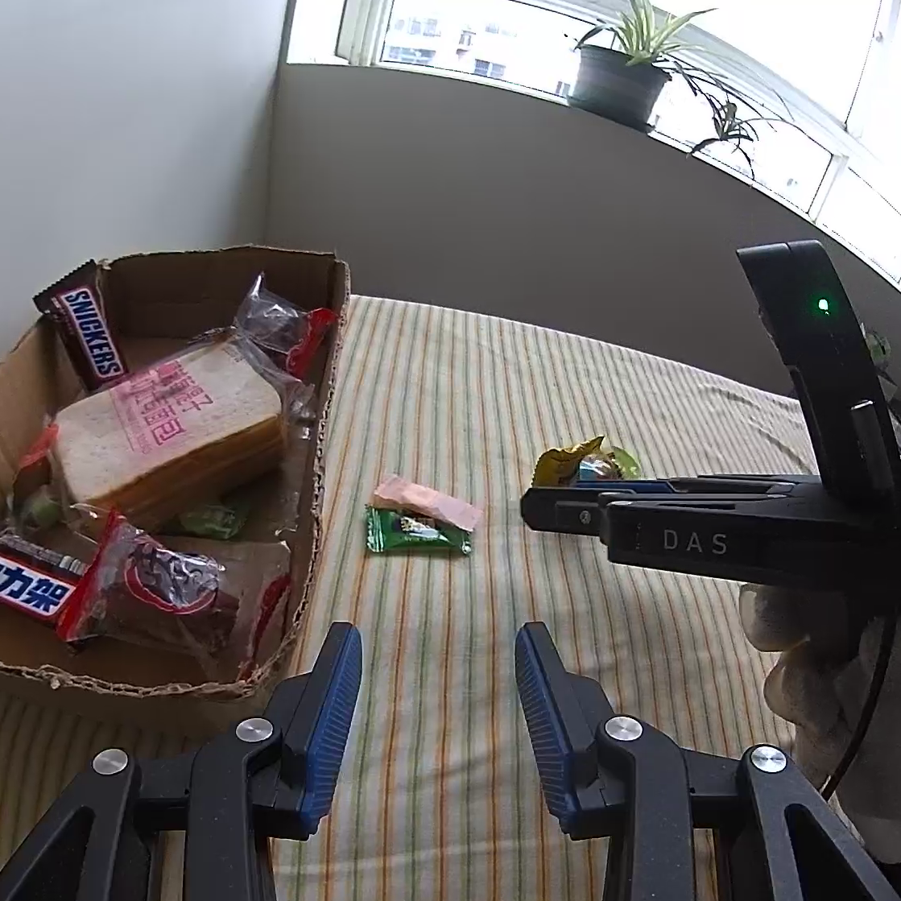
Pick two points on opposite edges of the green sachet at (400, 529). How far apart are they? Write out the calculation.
Physical size: about 4.4 cm
Opposite edges: (366, 529), (464, 530)
Size in the image = sqrt((464 - 366)^2 + (530 - 529)^2) = 98 px
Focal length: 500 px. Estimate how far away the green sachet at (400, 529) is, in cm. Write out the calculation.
Depth = focal length * physical size / size in the image = 500 * 4.4 / 98 = 22.4 cm
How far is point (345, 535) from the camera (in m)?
0.215
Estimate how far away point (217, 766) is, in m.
0.065
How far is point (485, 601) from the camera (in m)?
0.205
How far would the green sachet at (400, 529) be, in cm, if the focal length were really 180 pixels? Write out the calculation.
Depth = focal length * physical size / size in the image = 180 * 4.4 / 98 = 8.1 cm
